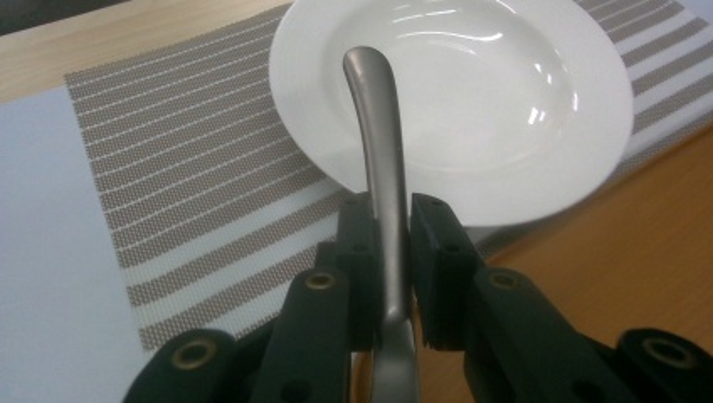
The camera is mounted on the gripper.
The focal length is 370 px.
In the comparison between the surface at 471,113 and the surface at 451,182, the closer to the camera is the surface at 451,182.
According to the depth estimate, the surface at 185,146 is 8.7 inches from the camera.
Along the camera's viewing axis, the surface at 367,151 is 3.9 inches out.
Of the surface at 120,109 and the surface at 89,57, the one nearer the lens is the surface at 120,109.
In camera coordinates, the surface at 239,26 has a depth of 10.5 inches.
